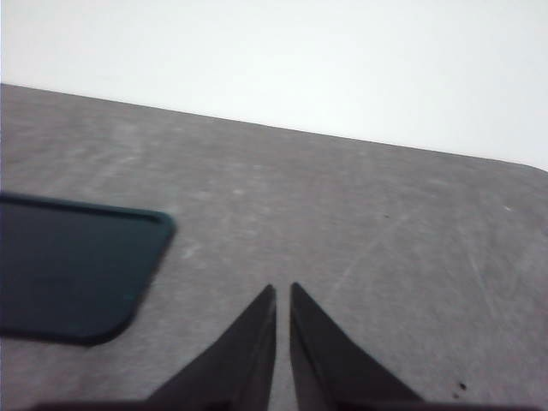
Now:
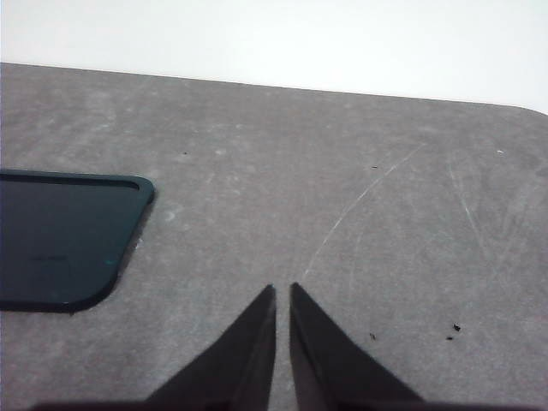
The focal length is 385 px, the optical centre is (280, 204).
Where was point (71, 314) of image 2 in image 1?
[87, 348]
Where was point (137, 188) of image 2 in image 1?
[157, 223]
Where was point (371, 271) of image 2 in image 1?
[379, 323]
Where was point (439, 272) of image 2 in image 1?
[447, 329]
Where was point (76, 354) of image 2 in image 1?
[92, 387]
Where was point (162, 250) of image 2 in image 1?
[178, 287]
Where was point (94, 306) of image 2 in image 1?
[110, 342]
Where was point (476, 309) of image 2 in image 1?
[482, 370]
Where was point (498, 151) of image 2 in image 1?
[506, 208]
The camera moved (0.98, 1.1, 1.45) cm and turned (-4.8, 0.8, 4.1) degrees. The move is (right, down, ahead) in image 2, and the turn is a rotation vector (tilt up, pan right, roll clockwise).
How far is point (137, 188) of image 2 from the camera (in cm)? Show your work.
In image 1: (157, 223)
Lens distortion: small
With the camera's turn undone = (157, 223) rotated by (4.8, -0.8, -4.1) degrees = (152, 200)
Parallax in x = 152 - 137 = 15 px
Pixels from centre = 152 - 280 = -128 px
Depth = (focal length · move right - pixels from centre · move ahead) / parallax = (385 · 0.98 - (-128) · 1.45) / 15 = (377.3 - (-185.6)) / 15 = 562.9 / 15 = 37.5 cm
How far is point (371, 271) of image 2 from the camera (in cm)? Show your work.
In image 1: (379, 323)
Lens distortion: small
With the camera's turn undone = (379, 323) rotated by (4.8, -0.8, -4.1) degrees = (378, 281)
Parallax in y = 281 - 271 = 10 px
Pixels from centre = 281 - 204 = 77 px
Depth = (focal length · move down - pixels from centre · move ahead) / parallax = (385 · 1.1 - 77 · 1.45) / 10 = (423.5 - 111.65) / 10 = 311.85 / 10 = 31.2 cm
